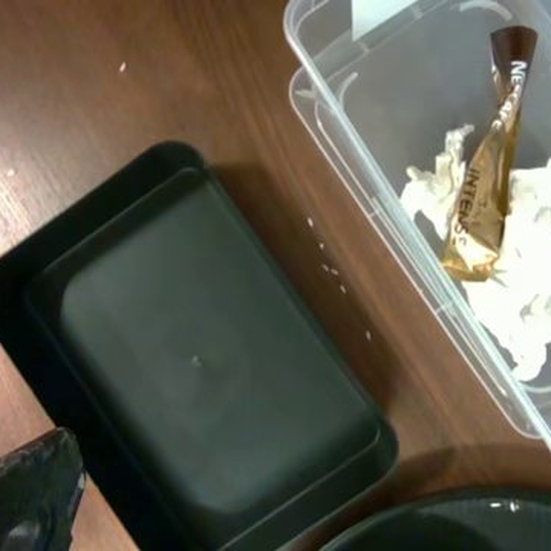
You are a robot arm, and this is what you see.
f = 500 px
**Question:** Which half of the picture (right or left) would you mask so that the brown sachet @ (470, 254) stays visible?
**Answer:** Left.

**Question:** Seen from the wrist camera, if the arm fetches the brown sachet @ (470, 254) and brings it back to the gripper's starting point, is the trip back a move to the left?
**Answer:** Yes.

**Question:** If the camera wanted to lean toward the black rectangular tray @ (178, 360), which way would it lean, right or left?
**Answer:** Left.

